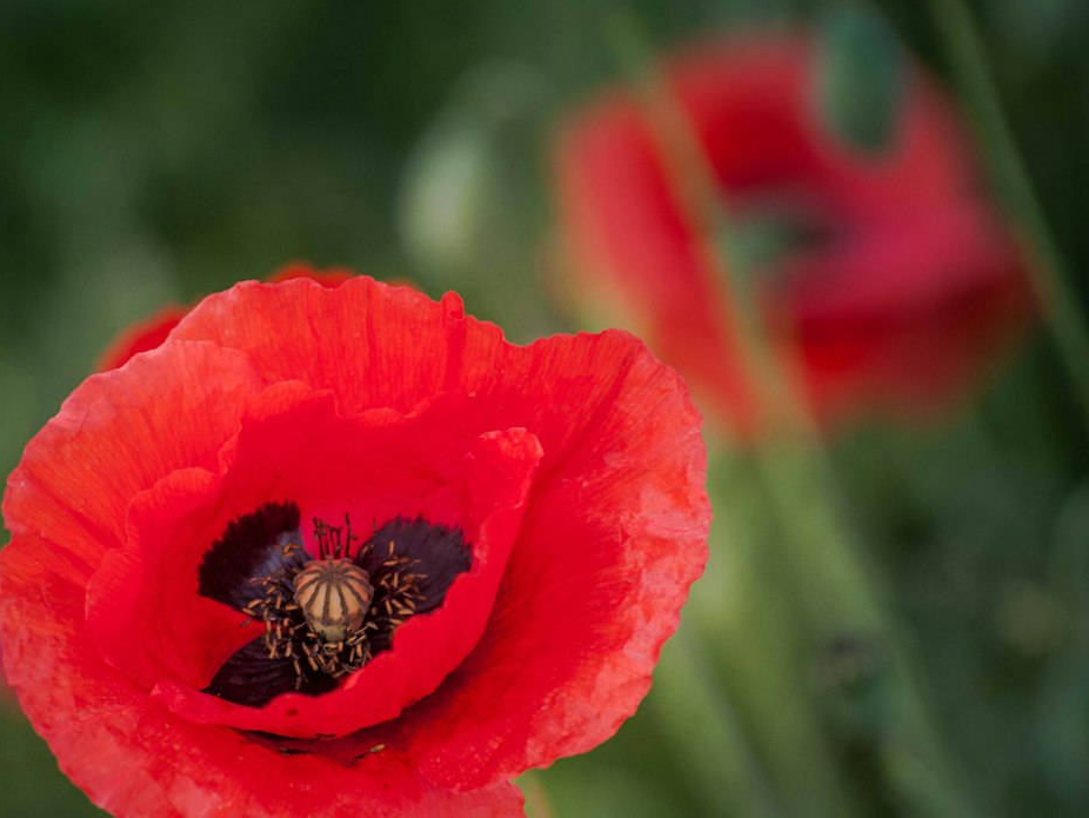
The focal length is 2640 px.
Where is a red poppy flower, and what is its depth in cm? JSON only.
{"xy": [343, 584], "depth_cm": 24.9}
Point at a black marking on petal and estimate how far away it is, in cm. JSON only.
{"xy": [264, 677], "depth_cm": 26.2}
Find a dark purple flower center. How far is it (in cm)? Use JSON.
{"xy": [320, 596], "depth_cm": 24.8}
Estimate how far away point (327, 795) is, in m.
0.225
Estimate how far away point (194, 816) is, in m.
0.219
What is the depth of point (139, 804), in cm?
21.9
